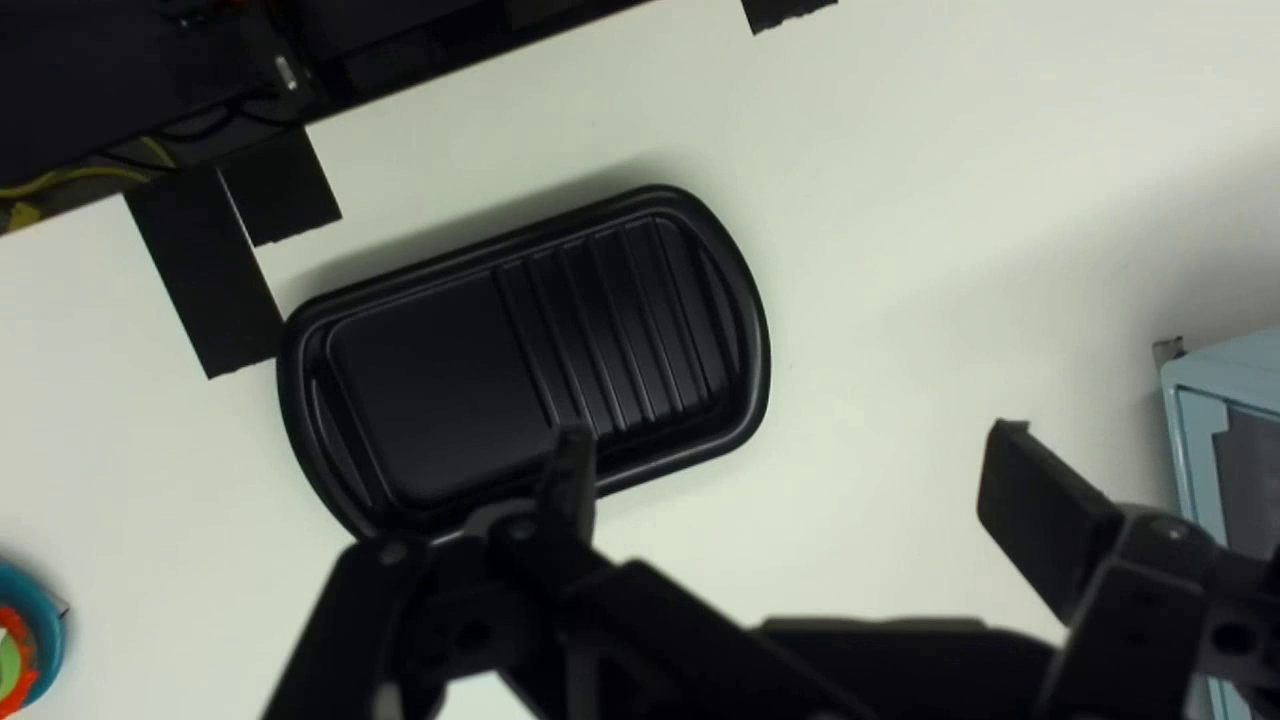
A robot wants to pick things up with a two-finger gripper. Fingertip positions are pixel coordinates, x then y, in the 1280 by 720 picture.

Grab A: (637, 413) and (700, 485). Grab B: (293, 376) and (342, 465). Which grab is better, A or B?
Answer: A

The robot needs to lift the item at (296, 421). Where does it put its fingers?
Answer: [[477, 220], [502, 287]]

